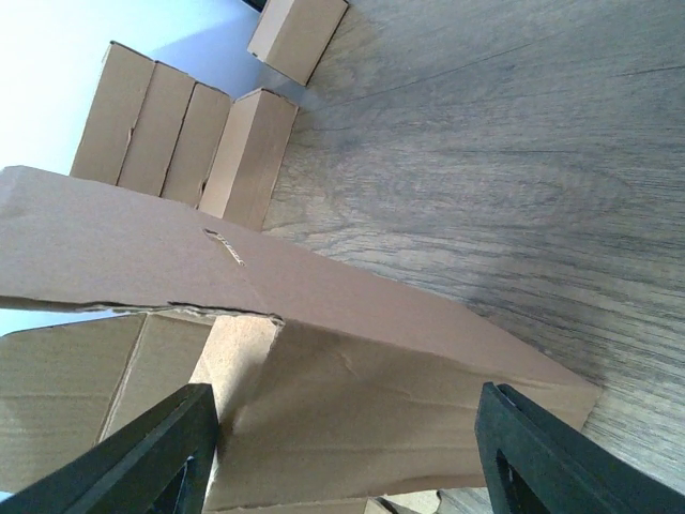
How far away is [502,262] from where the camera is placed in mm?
253

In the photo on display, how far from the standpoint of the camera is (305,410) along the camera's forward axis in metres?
0.098

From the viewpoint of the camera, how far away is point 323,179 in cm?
44.2

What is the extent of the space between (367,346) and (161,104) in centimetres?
54.6

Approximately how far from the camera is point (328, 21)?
50.1 centimetres

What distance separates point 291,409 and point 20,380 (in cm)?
11.8

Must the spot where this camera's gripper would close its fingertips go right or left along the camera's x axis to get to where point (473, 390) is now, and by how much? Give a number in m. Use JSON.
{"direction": "right", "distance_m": 0.041}

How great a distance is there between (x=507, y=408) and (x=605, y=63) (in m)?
0.239

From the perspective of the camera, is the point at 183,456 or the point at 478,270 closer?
the point at 183,456

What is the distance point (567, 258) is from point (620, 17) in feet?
0.468

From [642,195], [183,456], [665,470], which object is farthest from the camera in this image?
[642,195]

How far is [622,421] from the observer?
0.185 m

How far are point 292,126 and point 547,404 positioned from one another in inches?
18.04

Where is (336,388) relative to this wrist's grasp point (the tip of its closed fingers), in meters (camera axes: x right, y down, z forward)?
(-0.003, -0.003, 0.006)

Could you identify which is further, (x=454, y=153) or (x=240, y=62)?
(x=240, y=62)

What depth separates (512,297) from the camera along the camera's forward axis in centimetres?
24.2

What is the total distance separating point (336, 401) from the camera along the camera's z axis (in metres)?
0.103

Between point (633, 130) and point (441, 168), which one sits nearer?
point (633, 130)

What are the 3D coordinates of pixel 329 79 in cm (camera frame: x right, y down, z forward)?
(-1.4, -21.1, 49.6)

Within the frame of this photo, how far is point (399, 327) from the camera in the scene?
0.129 m

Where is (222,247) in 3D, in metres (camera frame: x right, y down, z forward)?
(-0.035, -0.003, 0.125)

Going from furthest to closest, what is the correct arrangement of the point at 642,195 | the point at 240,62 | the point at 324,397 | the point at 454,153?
the point at 240,62 → the point at 454,153 → the point at 642,195 → the point at 324,397

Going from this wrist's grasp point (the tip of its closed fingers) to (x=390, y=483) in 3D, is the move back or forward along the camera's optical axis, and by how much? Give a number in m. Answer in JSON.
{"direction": "forward", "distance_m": 0.033}

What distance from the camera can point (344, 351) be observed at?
0.325 ft

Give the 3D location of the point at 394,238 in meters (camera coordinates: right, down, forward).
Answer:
(0.043, -0.015, 0.333)

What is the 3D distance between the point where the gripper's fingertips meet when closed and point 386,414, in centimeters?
2.4

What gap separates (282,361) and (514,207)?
21.1cm
